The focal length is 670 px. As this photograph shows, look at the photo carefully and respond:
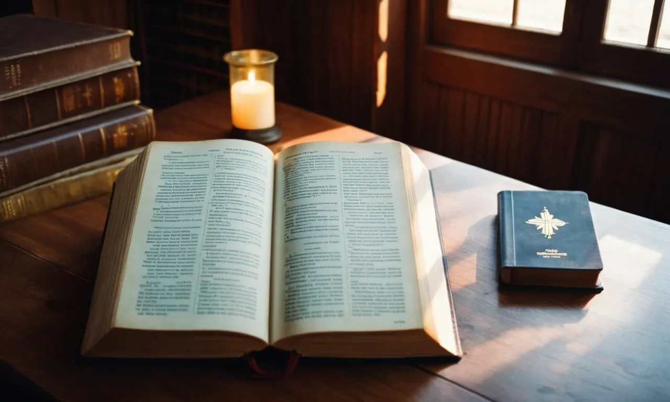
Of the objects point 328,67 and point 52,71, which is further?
point 328,67

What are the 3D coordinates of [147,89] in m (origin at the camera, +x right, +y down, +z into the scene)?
(-0.74, -0.44, 2.62)

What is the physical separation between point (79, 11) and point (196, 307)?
1.76m

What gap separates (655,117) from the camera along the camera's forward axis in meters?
1.56

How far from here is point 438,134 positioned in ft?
6.67

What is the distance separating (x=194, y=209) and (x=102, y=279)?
0.48ft

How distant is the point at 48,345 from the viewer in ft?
2.61

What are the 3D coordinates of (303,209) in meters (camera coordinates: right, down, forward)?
(-0.04, 0.01, 0.91)

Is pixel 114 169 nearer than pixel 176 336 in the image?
No

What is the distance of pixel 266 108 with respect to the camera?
134 centimetres

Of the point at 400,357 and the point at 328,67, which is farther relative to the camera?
the point at 328,67

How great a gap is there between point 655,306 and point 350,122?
4.21 ft

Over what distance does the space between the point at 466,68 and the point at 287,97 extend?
0.60 meters

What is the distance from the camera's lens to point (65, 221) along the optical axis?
3.52 ft

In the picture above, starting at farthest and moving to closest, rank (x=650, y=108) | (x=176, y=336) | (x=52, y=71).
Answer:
(x=650, y=108)
(x=52, y=71)
(x=176, y=336)

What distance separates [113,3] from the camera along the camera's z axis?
90.6 inches

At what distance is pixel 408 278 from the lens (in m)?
0.80

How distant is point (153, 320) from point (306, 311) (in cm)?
17

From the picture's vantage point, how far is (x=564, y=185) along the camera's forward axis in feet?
5.91

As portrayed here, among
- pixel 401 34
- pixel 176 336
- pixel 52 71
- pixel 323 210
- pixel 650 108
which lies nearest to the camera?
pixel 176 336

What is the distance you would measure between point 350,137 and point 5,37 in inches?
25.4

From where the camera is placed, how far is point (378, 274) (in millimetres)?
806

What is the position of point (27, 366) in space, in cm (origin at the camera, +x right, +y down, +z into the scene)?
(-35, 19, 76)
